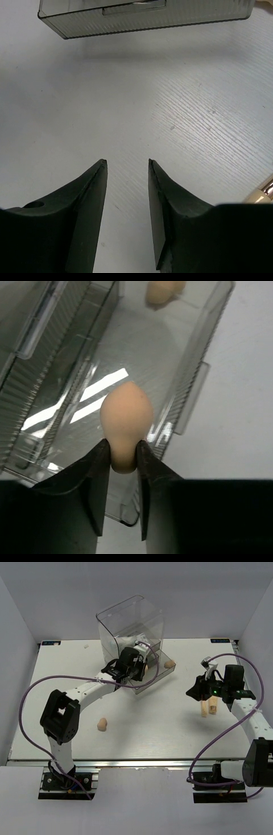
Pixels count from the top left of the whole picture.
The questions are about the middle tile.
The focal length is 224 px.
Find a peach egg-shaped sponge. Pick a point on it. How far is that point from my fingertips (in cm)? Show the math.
Where the fingertips would meet: at (123, 444), depth ≈ 14.9 cm
Peach egg-shaped sponge: at (126, 420), depth ≈ 12.5 cm
Forward = object depth - fingertip depth = 12.5 - 14.9 = -2.4 cm
Right of the fingertips ≈ 0.2 cm
Down from the fingertips ≈ -1.6 cm
Straight-line distance = sqrt(forward^2 + right^2 + down^2) = sqrt((-2.4)^2 + 0.2^2 + (-1.6)^2) = 2.9 cm
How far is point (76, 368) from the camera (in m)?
0.289
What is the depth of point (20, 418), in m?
0.162
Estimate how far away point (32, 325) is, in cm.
12.8
